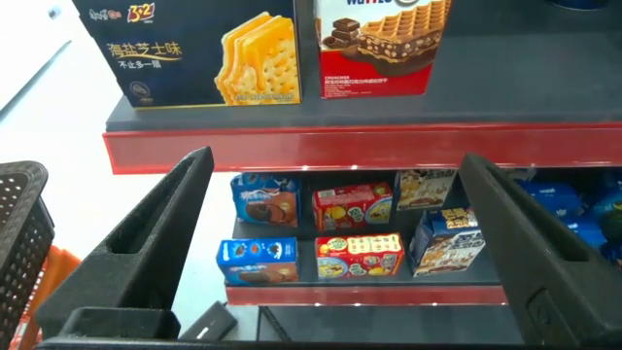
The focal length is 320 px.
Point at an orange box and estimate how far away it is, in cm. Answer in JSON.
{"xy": [353, 256], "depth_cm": 53.1}
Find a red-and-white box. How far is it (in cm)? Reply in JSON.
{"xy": [379, 34], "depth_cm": 22.8}
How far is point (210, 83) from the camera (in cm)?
25.4
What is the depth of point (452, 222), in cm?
46.4
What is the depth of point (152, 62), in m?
0.242
